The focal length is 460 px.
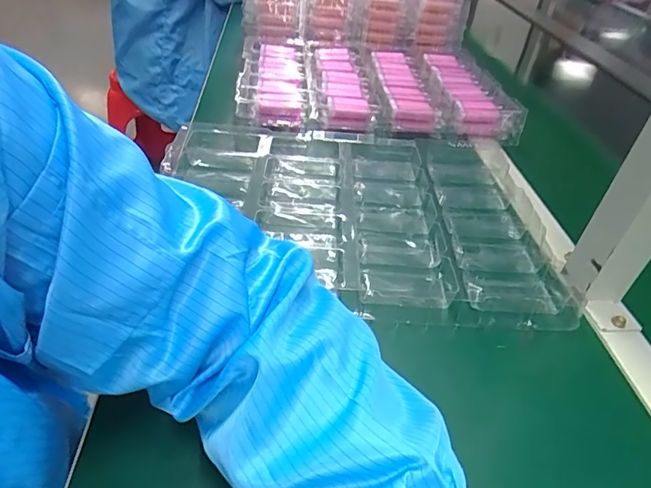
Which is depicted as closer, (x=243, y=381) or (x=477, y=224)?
(x=243, y=381)

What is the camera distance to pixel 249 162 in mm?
570

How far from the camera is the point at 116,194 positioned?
0.730 feet

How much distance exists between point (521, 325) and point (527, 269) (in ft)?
0.273

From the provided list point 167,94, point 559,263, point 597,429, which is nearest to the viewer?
point 597,429

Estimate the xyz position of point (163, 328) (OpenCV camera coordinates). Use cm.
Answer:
(-8.8, 4.6, 24.9)

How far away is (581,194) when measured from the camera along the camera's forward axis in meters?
1.029

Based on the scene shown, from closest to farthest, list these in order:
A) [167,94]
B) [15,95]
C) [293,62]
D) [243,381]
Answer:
[15,95] < [243,381] < [293,62] < [167,94]

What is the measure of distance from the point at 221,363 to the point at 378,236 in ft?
0.817

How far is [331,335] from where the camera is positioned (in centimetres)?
26.4

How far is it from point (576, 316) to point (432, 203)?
19.0 centimetres

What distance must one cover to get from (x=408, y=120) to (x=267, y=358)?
510mm

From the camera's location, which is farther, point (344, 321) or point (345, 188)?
point (345, 188)

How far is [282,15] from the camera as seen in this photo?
86.6cm

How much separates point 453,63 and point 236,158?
51.5 centimetres

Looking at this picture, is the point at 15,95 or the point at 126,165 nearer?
the point at 15,95

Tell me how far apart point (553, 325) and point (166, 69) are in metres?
1.346

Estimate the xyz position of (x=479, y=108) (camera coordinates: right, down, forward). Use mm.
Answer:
(237, -210, 712)

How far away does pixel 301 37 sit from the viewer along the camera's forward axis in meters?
0.873

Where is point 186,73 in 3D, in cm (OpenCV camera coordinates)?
(-42.8, -52.3, 141.3)

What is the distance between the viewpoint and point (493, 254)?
18.62 inches

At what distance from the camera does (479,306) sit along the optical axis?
405 millimetres

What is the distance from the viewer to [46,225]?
8.03 inches
